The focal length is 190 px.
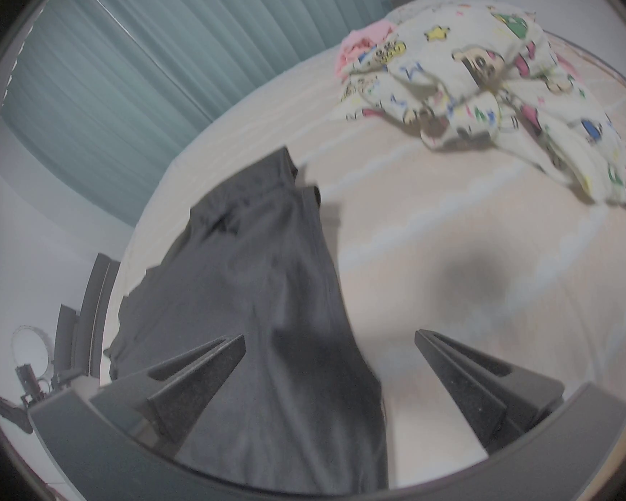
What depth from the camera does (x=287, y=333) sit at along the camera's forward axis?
12.1 cm

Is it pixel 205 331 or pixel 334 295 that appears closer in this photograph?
pixel 334 295

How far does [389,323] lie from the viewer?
0.102 meters

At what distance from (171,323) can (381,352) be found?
245 mm

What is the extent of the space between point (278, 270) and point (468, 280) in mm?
126

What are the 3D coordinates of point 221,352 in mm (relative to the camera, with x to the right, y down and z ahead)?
(-41, 46, 74)

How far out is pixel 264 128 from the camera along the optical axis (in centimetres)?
34.4

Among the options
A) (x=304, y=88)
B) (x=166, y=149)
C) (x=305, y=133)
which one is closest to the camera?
(x=305, y=133)

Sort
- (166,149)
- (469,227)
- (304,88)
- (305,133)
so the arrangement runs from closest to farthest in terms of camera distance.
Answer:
1. (469,227)
2. (305,133)
3. (304,88)
4. (166,149)

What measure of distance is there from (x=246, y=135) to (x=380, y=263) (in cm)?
43.3

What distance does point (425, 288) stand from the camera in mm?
100

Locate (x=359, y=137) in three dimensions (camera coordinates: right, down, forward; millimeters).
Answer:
(52, -129, 189)

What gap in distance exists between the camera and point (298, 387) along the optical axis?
102mm

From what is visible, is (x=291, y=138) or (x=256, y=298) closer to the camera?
(x=256, y=298)

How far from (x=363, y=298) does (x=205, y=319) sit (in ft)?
0.490

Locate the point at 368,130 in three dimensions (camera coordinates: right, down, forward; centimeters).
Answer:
(6.4, -14.0, 18.8)

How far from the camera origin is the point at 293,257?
13.6 centimetres

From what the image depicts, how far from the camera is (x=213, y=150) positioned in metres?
0.475

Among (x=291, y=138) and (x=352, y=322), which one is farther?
(x=291, y=138)

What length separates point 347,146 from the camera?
7.50 inches

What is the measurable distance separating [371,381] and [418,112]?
19.4 centimetres

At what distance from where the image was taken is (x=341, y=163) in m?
0.182

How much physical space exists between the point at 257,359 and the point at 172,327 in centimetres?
15.3
